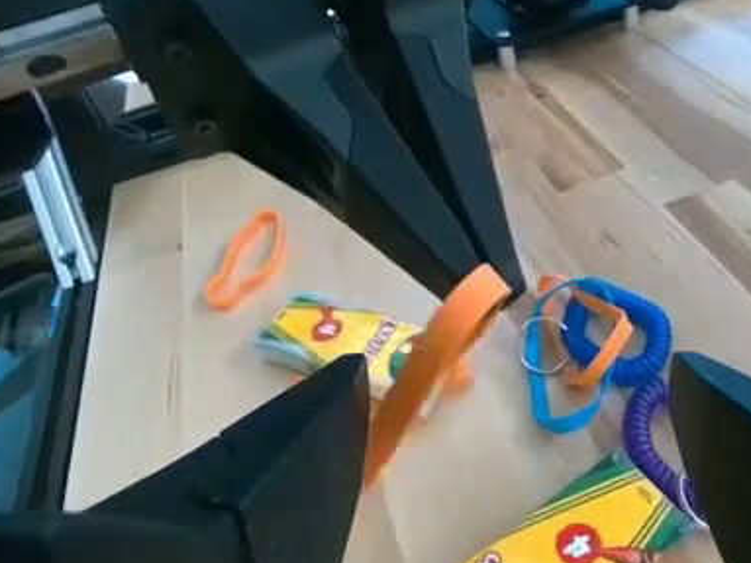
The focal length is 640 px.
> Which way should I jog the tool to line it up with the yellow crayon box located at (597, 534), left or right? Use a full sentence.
In this image, the yellow crayon box located at (597, 534) sits on the gripper's right.
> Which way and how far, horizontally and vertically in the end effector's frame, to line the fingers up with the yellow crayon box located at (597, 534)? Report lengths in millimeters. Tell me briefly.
Move 31 mm right and 103 mm down.
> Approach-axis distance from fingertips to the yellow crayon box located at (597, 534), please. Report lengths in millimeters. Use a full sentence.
Ignoring sideways offset, the yellow crayon box located at (597, 534) is ahead of the fingertips along the approach axis by 71 mm.
